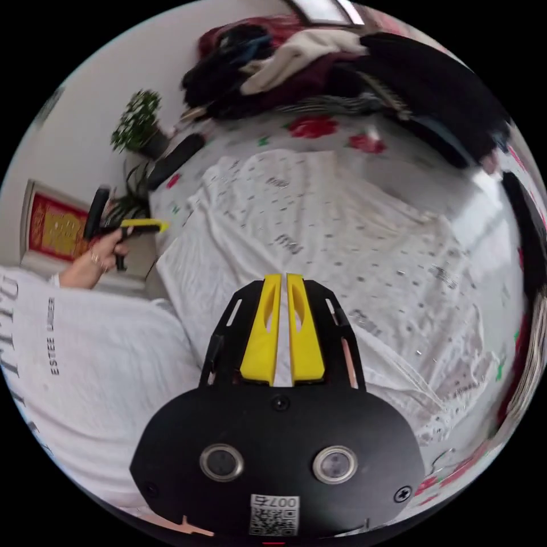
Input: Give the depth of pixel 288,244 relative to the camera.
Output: 24.9 cm.
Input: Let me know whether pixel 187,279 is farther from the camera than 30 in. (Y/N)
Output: N.
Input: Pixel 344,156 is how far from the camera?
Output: 24.7 cm.
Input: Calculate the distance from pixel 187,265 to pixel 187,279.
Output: 3.5 cm.
